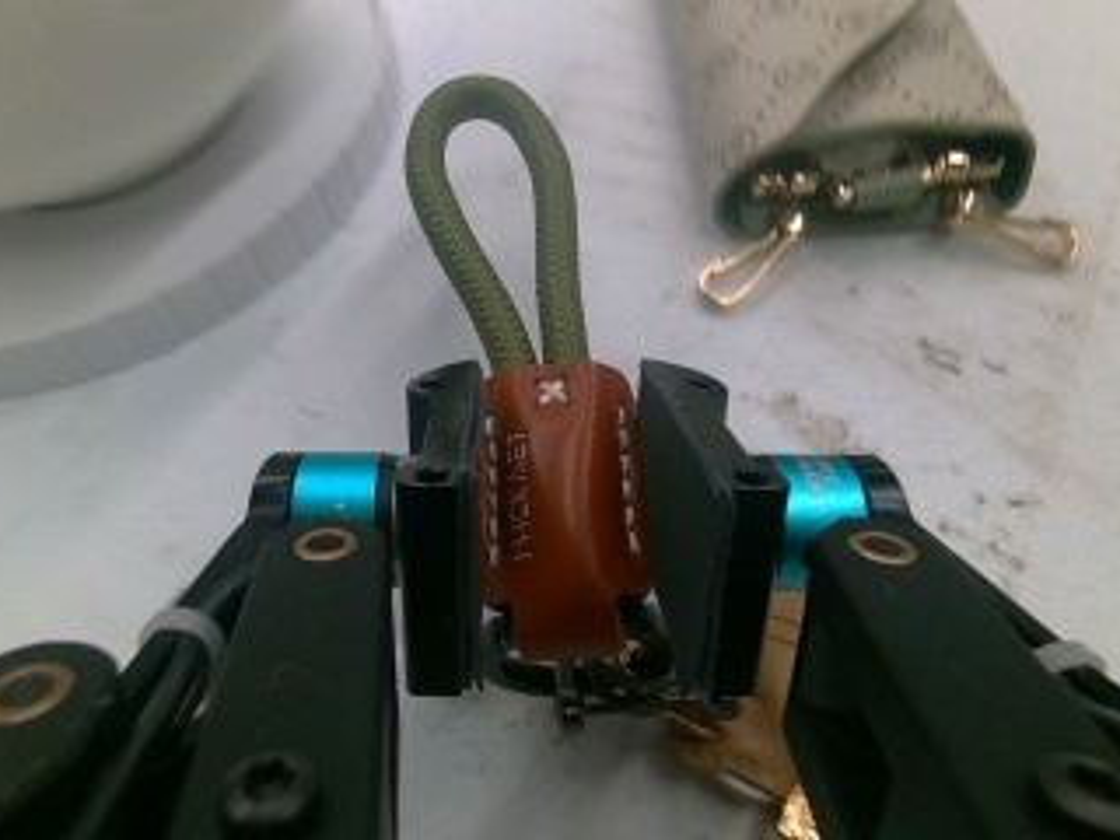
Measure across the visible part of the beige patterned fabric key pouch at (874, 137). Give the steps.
True span ≈ 5.9 cm
Opposite edges: (706, 153), (1023, 124)
Span in the image = √((1023 - 706)² + (153 - 124)²) = 318 px
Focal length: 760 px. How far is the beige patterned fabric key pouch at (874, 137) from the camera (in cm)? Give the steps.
Depth = focal length × true span / span in the image = 760 × 5.9 / 318 = 14.1 cm
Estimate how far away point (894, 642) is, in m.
0.060
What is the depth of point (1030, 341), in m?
0.144
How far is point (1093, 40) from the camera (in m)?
0.187
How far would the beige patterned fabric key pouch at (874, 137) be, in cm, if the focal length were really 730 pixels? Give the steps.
Depth = focal length × true span / span in the image = 730 × 5.9 / 318 = 13.5 cm
